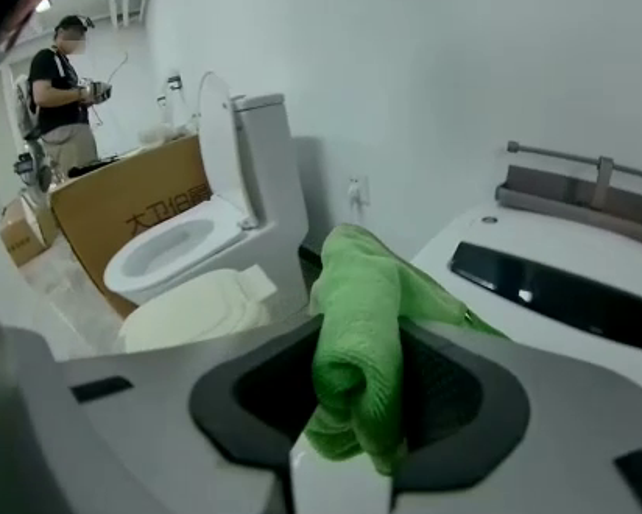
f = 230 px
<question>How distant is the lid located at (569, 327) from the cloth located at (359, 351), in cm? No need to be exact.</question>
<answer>Around 22 centimetres.</answer>
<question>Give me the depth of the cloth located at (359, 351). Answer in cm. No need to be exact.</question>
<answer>Around 9 centimetres.</answer>
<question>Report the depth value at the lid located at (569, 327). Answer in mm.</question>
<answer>Around 146 millimetres.</answer>
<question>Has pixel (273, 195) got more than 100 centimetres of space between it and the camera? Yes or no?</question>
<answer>No.</answer>
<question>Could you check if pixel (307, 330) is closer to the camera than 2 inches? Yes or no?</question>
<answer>No.</answer>
